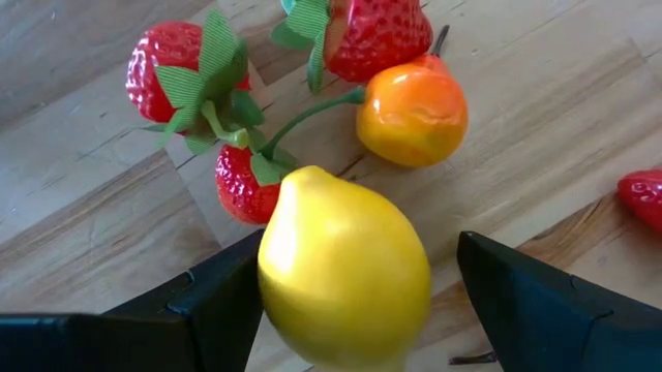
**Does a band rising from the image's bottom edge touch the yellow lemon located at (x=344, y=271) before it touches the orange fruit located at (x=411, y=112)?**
yes

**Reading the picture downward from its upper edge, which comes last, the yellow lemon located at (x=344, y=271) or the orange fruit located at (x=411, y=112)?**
the yellow lemon

